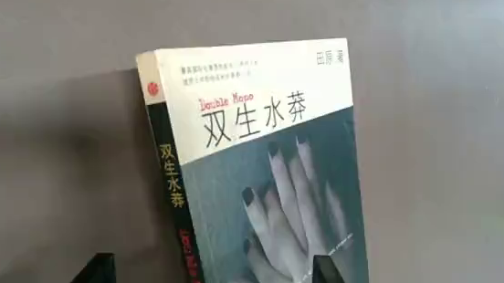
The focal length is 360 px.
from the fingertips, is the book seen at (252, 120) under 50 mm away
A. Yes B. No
B. No
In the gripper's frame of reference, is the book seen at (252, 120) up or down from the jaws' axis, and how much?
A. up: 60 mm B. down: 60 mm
A. up: 60 mm
